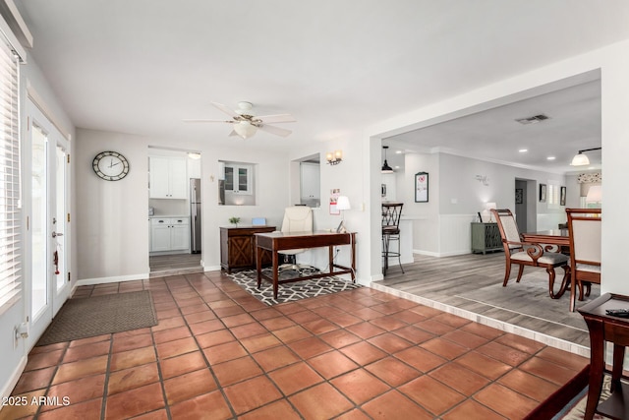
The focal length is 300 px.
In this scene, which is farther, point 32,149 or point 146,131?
point 146,131

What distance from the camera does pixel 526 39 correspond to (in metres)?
2.19

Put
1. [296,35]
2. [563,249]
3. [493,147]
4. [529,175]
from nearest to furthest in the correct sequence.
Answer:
[296,35], [563,249], [493,147], [529,175]

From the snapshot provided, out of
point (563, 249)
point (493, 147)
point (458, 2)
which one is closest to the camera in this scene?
point (458, 2)

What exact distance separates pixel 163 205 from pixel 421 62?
23.1 ft

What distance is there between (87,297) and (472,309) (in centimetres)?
472

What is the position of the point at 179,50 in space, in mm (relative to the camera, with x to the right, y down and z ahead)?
(-1059, -1248, 2346)

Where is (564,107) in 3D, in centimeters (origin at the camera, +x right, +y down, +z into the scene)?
(327, -134, 391)

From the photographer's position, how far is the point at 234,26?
6.68 feet

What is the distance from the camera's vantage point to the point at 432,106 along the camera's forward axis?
3539 mm

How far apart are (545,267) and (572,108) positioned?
2.14m

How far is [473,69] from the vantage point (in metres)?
2.65

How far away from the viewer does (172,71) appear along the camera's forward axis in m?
2.69

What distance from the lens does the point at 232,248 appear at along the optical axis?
533 centimetres

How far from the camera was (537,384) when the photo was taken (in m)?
1.92

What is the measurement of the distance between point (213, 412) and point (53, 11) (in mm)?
2626

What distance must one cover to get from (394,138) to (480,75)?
292 cm

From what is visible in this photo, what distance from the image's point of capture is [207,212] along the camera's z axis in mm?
5602

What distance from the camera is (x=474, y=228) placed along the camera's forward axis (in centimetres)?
720

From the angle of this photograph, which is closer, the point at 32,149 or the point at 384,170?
the point at 32,149

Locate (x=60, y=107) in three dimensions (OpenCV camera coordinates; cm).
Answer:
(-297, -120, 350)

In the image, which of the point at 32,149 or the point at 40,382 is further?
the point at 32,149

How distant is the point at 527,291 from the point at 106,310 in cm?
509
